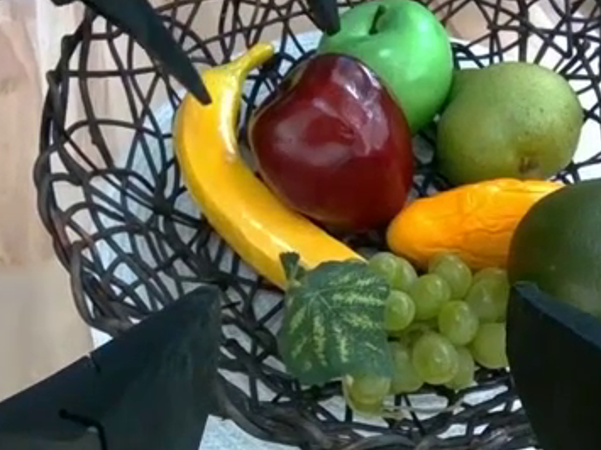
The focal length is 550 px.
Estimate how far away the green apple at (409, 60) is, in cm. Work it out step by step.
Real span ≈ 7.6 cm
Edge pixels: (348, 8), (448, 94)
Apparent span = √((448 − 348)² + (94 − 8)²) = 132 px
Depth = focal length × real span ÷ apparent span = 550 × 7.6 ÷ 132 = 31.7 cm
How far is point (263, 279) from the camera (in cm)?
30.4
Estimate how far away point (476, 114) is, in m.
0.290
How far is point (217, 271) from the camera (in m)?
0.305
